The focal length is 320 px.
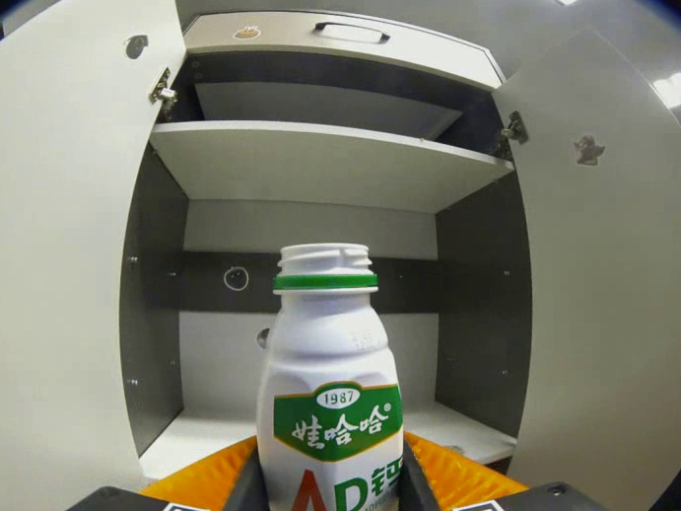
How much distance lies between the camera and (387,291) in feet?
1.91

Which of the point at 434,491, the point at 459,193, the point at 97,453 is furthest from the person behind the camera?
the point at 459,193

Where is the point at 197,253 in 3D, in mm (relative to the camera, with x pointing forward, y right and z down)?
(515, -251, -9)

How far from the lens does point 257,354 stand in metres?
0.50

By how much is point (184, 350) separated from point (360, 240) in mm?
393

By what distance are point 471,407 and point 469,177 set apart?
43.4cm

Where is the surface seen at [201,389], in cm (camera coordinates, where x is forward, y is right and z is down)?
(45.9, -24.0, 25.7)

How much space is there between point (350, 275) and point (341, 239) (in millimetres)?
487

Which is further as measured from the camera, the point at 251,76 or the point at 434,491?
the point at 251,76

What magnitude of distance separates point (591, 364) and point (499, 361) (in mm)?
184

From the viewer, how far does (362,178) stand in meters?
0.49

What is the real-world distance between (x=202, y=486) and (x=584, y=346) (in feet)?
1.17

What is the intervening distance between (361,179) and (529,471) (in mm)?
545

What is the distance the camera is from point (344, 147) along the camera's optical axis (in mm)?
399

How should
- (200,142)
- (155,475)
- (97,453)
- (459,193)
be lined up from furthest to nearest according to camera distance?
(459,193) > (200,142) > (155,475) > (97,453)

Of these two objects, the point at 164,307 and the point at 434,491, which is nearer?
the point at 434,491

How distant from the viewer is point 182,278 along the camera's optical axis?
1.634ft

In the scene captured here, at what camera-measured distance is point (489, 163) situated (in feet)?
1.38

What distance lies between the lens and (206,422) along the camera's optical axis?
1.340ft

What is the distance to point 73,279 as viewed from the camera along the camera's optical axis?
0.581 feet

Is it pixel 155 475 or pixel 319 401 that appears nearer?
pixel 319 401

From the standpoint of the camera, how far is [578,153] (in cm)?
27.7

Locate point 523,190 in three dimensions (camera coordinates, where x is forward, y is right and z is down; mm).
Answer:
(376, 252, -107)
